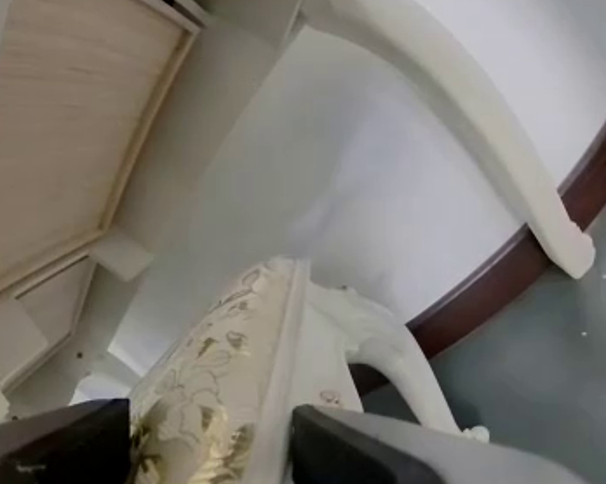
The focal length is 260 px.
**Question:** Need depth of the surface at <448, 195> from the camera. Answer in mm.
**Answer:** 419 mm

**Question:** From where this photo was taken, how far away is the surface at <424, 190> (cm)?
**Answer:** 42 cm

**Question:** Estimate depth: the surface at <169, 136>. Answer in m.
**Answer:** 0.34 m

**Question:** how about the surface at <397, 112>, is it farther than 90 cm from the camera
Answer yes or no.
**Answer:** no

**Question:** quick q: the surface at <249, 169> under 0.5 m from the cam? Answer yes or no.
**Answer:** yes

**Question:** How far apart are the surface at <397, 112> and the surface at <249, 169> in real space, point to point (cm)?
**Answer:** 23 cm

